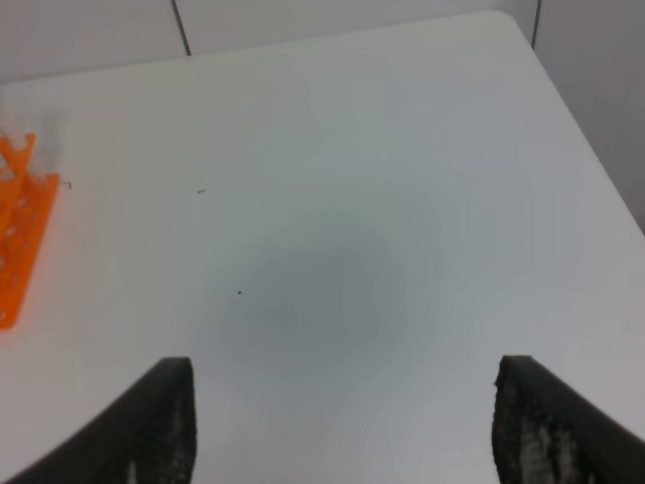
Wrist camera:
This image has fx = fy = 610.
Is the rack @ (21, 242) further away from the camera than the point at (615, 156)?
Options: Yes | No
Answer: No
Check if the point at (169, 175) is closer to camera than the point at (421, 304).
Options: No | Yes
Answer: No
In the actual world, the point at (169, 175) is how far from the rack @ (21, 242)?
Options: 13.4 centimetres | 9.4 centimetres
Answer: 13.4 centimetres
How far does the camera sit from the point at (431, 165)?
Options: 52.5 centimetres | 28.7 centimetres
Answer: 52.5 centimetres
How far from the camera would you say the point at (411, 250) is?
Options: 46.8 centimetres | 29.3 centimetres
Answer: 46.8 centimetres
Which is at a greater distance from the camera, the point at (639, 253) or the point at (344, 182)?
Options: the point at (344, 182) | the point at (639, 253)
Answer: the point at (344, 182)
